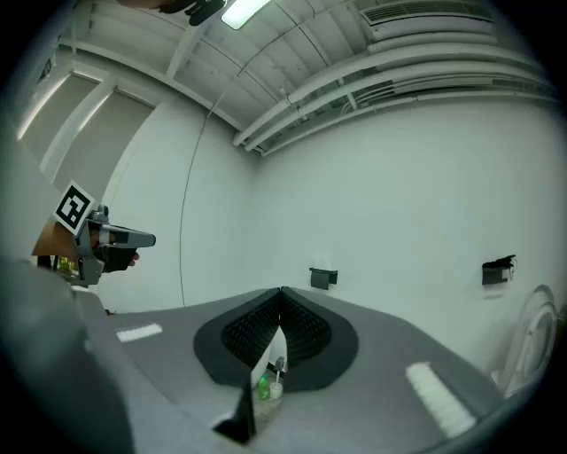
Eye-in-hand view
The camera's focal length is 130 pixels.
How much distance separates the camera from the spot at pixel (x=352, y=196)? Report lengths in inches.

Approximately 42.7 inches.

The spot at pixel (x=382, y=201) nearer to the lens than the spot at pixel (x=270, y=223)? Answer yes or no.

Yes.

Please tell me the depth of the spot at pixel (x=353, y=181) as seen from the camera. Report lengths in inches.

Approximately 43.4 inches.

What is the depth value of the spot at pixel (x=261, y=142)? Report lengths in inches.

Approximately 76.0 inches.

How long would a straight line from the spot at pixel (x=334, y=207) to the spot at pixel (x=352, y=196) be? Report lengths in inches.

Approximately 7.2 inches.

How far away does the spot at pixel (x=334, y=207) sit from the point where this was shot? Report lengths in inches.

Approximately 46.3 inches.

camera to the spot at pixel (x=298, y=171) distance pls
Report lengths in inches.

Approximately 62.0 inches.

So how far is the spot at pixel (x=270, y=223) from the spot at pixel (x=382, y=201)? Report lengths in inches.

Approximately 47.7 inches.

